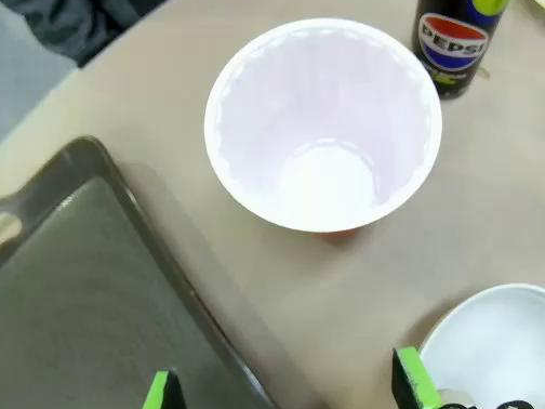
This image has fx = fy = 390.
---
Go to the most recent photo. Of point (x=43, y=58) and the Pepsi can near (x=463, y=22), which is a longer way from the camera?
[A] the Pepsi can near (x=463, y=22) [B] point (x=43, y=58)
B
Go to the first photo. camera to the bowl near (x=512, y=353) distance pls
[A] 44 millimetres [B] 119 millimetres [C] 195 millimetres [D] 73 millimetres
C
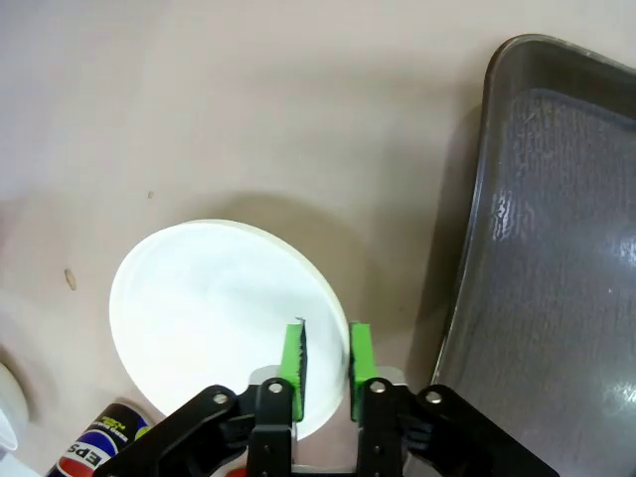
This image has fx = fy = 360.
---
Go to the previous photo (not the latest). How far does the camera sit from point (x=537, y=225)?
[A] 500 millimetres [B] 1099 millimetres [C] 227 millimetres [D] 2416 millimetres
C
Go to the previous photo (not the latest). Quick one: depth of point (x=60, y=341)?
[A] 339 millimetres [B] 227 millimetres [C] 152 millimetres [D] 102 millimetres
B
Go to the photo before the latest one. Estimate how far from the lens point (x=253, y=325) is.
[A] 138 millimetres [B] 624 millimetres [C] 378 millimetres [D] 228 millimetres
D
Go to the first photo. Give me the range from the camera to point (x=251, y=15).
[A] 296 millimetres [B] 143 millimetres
A
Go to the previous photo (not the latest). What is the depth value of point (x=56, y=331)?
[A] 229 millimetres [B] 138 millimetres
A
